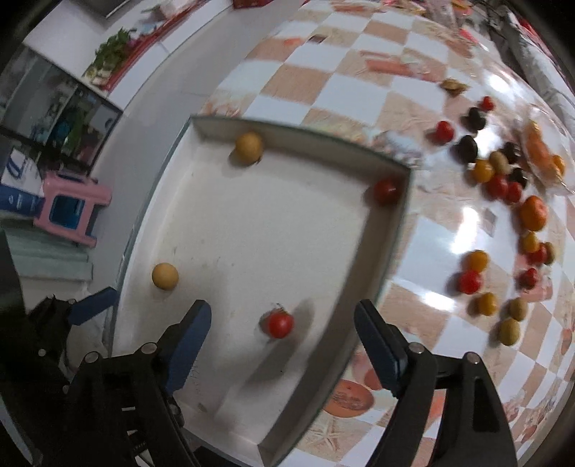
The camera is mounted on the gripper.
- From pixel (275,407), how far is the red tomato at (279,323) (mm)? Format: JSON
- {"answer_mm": 88}
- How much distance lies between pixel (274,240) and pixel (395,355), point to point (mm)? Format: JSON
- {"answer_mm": 132}
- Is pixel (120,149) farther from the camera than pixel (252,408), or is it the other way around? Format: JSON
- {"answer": "pixel (120,149)"}
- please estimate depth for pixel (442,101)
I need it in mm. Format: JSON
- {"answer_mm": 163}
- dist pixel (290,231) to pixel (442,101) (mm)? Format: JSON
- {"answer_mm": 236}
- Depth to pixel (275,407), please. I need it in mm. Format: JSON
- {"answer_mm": 160}
